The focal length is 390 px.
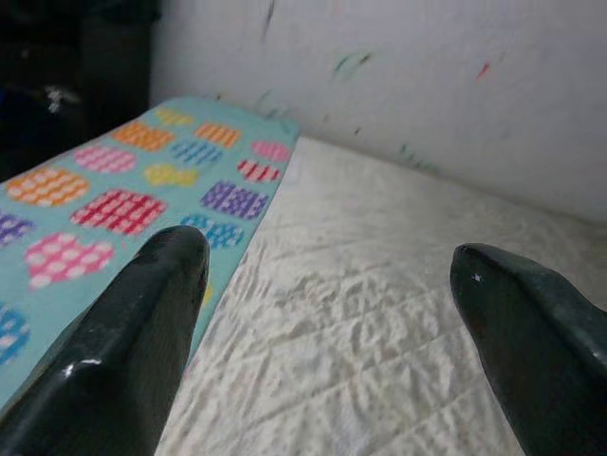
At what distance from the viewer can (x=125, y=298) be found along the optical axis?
0.065m

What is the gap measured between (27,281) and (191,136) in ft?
2.121

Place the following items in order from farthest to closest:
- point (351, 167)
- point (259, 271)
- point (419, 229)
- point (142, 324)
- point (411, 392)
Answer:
point (351, 167) > point (419, 229) > point (259, 271) > point (411, 392) > point (142, 324)

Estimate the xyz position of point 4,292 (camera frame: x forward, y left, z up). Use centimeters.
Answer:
(52.6, 41.3, -9.0)

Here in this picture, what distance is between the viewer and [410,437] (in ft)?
1.619

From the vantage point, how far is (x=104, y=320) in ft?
0.199

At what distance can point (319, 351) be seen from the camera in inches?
22.75

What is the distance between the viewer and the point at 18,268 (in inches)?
22.29

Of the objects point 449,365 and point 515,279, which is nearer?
point 515,279

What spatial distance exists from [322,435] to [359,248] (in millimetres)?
442

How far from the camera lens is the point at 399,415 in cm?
51.8

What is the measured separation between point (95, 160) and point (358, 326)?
2.245ft

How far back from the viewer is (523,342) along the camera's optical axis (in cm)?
7.1

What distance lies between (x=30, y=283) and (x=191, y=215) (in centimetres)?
30.7

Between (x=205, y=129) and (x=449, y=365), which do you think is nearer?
(x=449, y=365)

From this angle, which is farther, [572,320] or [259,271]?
[259,271]

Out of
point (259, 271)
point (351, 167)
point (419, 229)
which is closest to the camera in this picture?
point (259, 271)

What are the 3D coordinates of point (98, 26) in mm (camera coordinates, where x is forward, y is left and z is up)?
(1038, 562, 543)

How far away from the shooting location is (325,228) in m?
0.885

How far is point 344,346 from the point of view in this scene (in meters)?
0.599

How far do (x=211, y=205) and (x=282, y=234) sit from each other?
167mm

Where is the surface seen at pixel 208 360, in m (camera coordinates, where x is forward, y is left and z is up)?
(0.519, 0.132, -0.181)

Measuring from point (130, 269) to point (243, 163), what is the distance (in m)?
0.997
